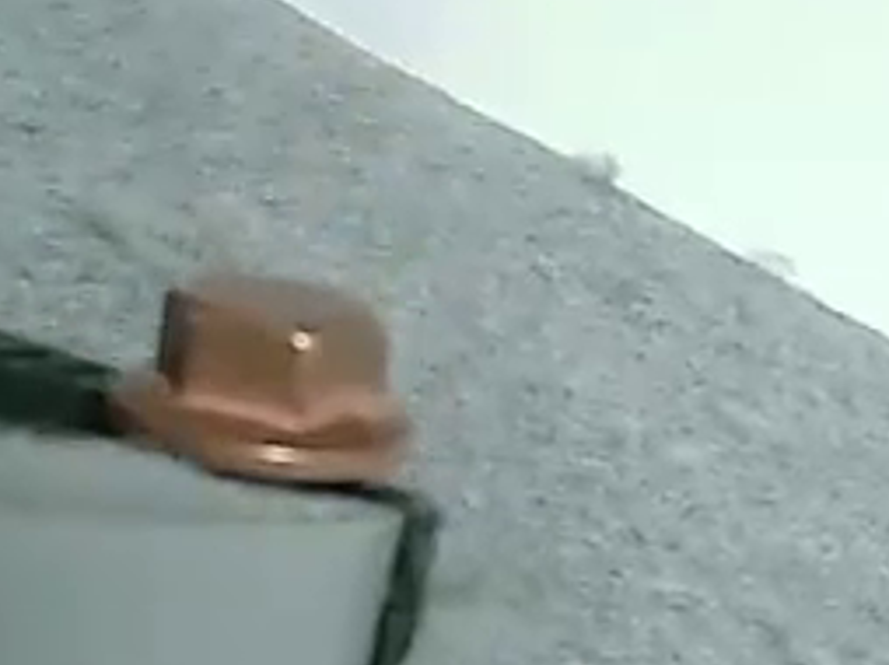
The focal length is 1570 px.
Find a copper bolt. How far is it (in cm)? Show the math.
Pixel: (271, 383)
Edge pixels: (154, 367), (388, 390)
Size in the image = √((388 - 154)² + (390 - 367)²) = 235 px
True size ≈ 1.6 cm
Distance = focal length · true size / size in the image = 1570 · 1.6 / 235 = 10.7 cm
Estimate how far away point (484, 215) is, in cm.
45.5
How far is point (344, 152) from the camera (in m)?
0.46
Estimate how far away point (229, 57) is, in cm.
49.7
